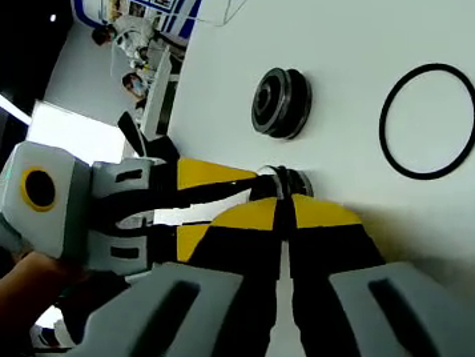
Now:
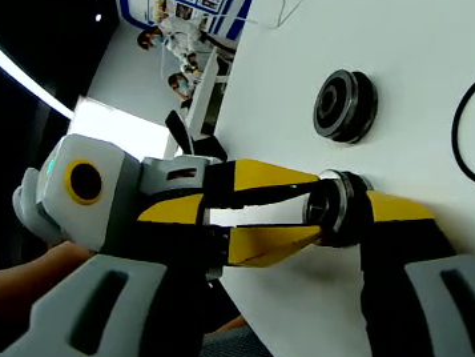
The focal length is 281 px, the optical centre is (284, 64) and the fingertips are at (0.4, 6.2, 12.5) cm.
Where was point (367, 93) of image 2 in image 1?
[301, 90]
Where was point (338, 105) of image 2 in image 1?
[272, 103]
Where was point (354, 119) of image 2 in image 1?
[287, 115]
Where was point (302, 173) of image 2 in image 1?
[242, 170]
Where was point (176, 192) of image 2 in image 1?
[124, 194]
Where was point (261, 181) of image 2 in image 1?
[202, 180]
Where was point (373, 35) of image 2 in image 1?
[308, 33]
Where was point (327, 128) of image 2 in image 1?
[264, 125]
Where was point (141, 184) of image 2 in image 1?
[92, 188]
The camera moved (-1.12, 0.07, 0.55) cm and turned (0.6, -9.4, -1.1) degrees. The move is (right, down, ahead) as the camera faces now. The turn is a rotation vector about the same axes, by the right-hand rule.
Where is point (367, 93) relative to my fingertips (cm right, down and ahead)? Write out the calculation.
Same point in image 1: (301, 90)
Lens distortion: too large to triangulate
Depth by eye ≈ 15.0 cm
Right of the camera ≈ 4.6 cm
Down from the camera ≈ 1.6 cm
From the fingertips = (right, down, depth) − fingertips = (4.6, 1.6, 15.0) − (0.4, 6.2, 12.5) = (4.2, -4.6, 2.5) cm
Between the fingers? no
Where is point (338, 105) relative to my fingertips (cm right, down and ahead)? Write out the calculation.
Same point in image 1: (272, 103)
Lens distortion: too large to triangulate
Depth by eye ≈ 15.3 cm
Right of the camera = (x − centre x) × depth / focal length = (338 − 284) × 15.3 / 281 = 2.9 cm
Down from the camera = (y − centre y) × depth / focal length = (105 − 64) × 15.3 / 281 = 2.2 cm
From the fingertips = (right, down, depth) − fingertips = (2.9, 2.2, 15.3) − (0.4, 6.2, 12.5) = (2.5, -4.0, 2.8) cm
Between the fingers? no
